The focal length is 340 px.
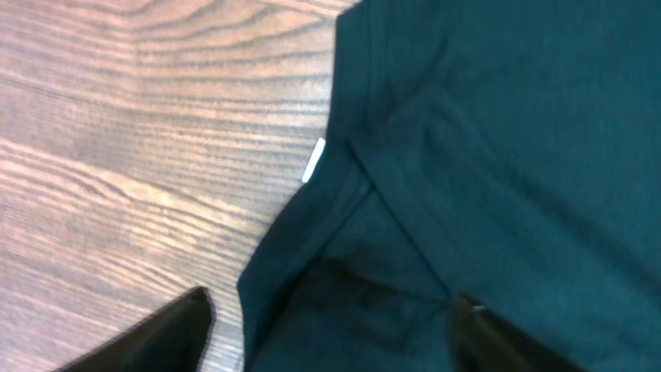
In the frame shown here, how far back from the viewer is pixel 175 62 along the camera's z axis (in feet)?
0.668

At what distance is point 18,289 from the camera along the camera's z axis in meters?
0.221

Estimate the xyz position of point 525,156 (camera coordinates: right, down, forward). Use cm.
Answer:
(10.7, -1.7, 18.5)

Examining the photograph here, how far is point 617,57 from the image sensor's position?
178 mm

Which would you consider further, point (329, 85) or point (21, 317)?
point (21, 317)

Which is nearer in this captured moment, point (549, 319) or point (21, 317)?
point (549, 319)

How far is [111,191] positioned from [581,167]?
27.9cm

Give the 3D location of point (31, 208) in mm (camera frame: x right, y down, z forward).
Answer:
(-197, 14, 218)

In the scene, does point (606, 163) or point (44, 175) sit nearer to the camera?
point (606, 163)

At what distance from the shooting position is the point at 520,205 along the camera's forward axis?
0.611 ft

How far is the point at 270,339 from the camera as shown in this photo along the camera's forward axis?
204 millimetres

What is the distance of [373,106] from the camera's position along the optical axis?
0.193 metres

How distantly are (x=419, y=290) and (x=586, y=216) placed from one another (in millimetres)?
100

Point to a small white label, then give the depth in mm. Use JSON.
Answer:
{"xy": [313, 160], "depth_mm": 198}

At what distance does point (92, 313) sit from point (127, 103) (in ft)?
0.452

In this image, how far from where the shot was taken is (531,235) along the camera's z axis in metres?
0.186

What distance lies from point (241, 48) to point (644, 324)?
27.6cm

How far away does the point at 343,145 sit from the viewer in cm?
19.6
